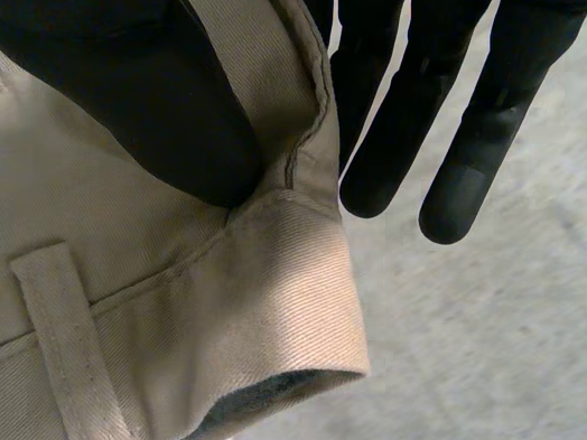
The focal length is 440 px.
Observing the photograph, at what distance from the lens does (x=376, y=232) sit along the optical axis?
62.1cm

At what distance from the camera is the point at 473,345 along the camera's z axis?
575mm

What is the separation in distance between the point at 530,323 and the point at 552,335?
30 millimetres

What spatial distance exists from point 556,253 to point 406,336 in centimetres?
22.3

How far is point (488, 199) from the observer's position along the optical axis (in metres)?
0.581

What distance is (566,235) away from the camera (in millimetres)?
552

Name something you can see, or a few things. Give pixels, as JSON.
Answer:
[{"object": "waistband", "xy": [269, 289]}]

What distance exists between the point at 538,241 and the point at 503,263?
5.2 cm

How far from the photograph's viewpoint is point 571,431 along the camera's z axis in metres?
0.535

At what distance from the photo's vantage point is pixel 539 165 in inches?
22.30

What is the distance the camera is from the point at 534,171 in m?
0.567

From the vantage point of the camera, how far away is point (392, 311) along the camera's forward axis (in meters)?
0.608

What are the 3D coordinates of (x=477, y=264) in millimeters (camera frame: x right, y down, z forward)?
(247, 60, 580)

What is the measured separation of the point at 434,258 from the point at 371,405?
225 mm

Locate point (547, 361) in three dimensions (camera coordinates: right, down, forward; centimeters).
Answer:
(32.6, 18.2, 54.8)
